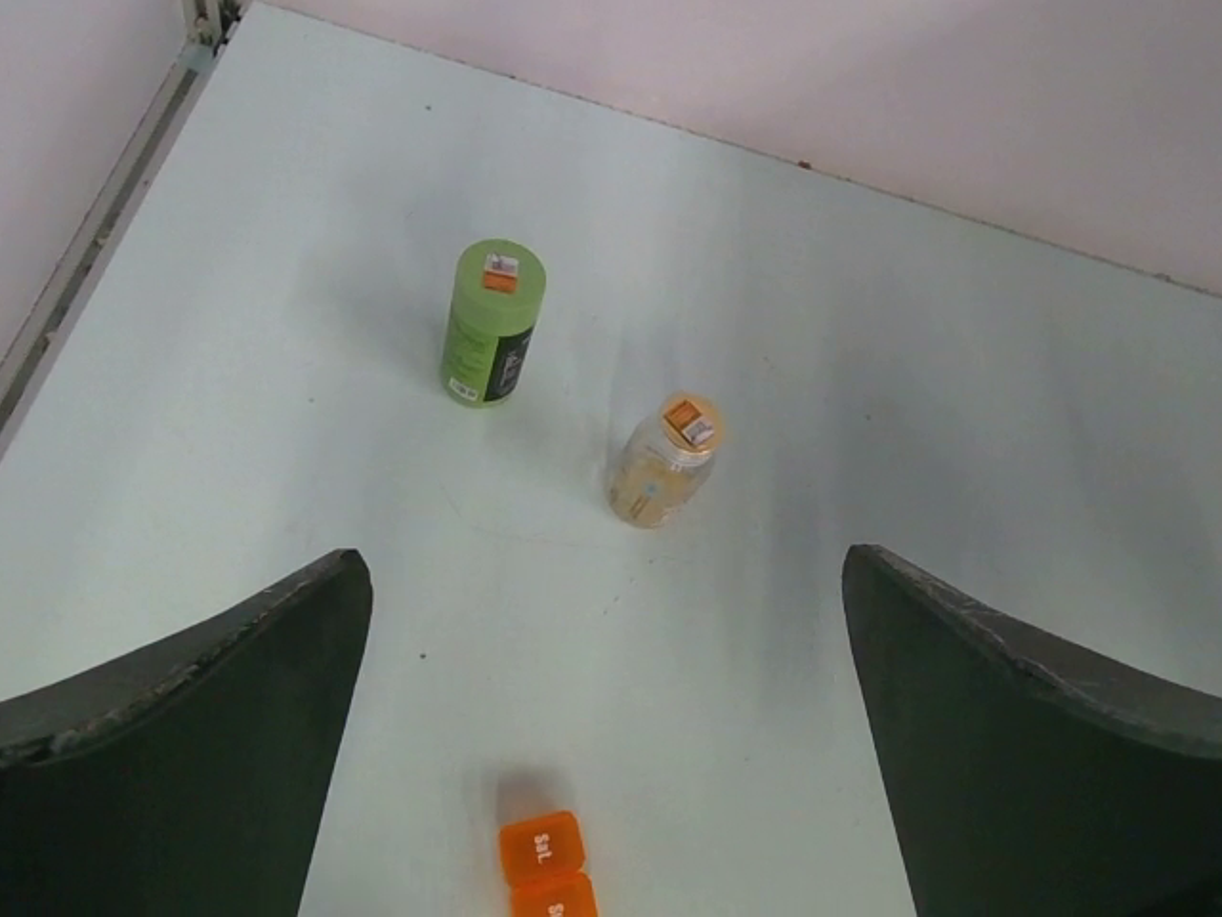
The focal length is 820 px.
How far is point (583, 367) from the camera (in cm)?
56.3
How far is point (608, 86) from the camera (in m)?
0.68
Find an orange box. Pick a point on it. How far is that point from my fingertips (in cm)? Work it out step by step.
Where the fingertips would meet: pixel (604, 565), depth ≈ 14.9 cm
Orange box: pixel (543, 845), depth ≈ 40.1 cm
Forward = object depth − fingertip depth = 40.1 − 14.9 = 25.2 cm
Right of the fingertips ≈ -3.3 cm
Down from the fingertips ≈ 17.0 cm
Straight-line distance = √(forward² + right² + down²) = √(25.2² + (-3.3)² + 17.0²) = 30.6 cm
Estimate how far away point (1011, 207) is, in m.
0.75
